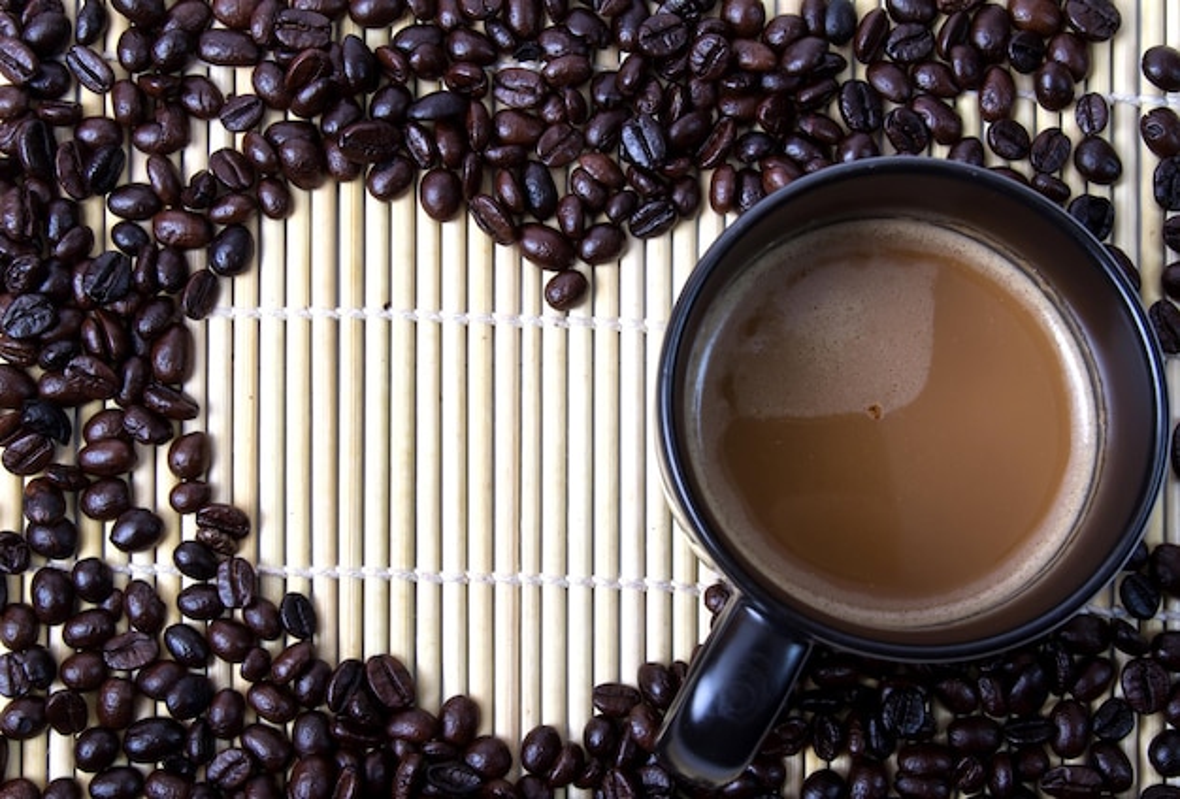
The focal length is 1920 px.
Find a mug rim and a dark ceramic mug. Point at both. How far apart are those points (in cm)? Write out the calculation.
Mug rim: at (698, 507), depth ≈ 31.2 cm
Dark ceramic mug: at (786, 605), depth ≈ 30.8 cm
Difference in the image plane ≈ 2.1 cm
Depth difference = 31.2 - 30.8 = 0.4 cm
Straight-line distance = √(difference in the image plane² + depth difference²) = √(2.1² + 0.4²) = 2.1 cm
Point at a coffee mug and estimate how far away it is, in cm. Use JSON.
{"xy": [900, 430], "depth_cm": 32.5}
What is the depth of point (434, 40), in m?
0.363
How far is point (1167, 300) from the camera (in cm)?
36.2
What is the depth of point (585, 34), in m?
0.362
